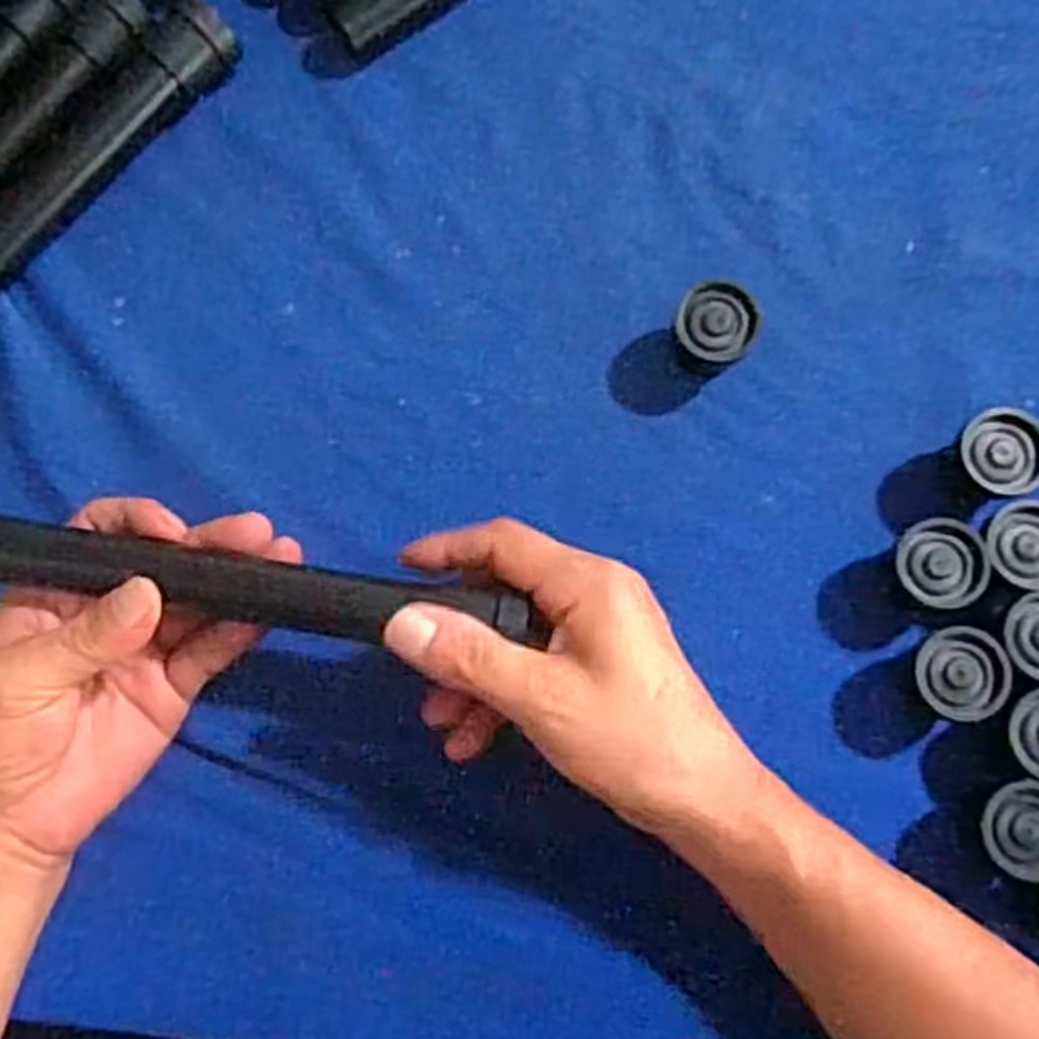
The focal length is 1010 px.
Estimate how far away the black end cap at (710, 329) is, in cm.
43.9
